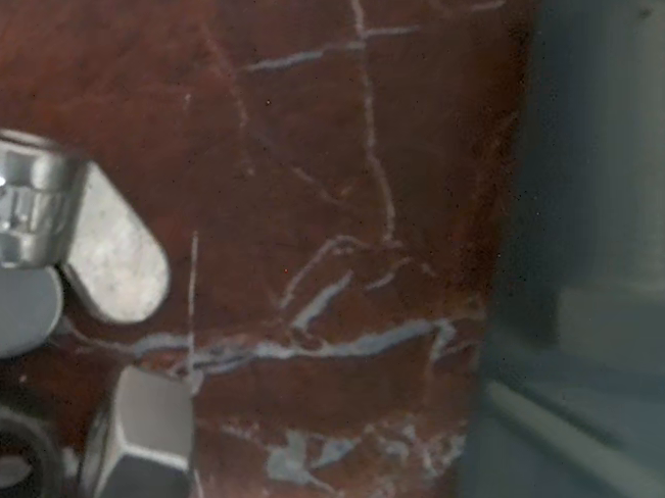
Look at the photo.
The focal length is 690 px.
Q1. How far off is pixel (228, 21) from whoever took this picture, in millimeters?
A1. 109mm

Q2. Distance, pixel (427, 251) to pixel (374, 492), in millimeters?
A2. 41mm

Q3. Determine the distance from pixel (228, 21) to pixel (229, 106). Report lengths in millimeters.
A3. 13mm

